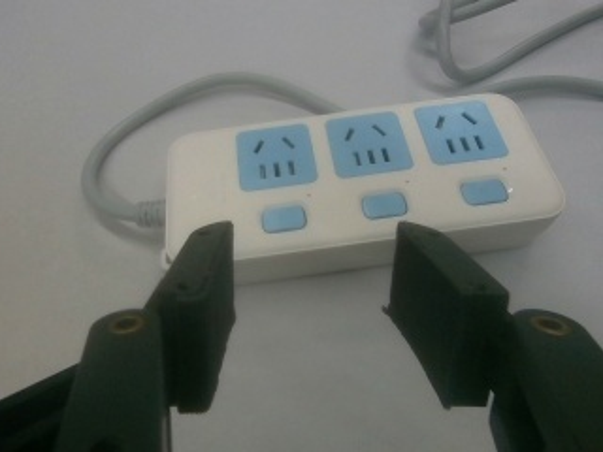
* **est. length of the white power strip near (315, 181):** 16 centimetres
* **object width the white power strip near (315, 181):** 7 centimetres
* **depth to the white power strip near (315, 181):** 18 centimetres
